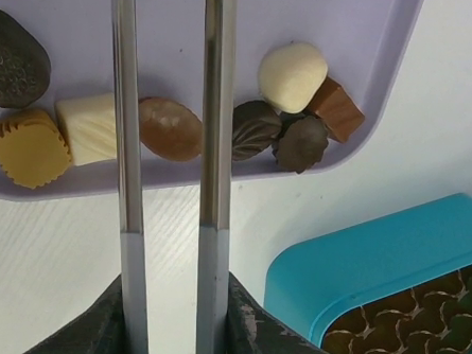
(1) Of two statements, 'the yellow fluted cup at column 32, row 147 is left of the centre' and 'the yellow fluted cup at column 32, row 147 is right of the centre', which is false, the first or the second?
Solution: The second.
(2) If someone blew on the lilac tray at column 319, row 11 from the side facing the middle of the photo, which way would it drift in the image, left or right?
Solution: Right.
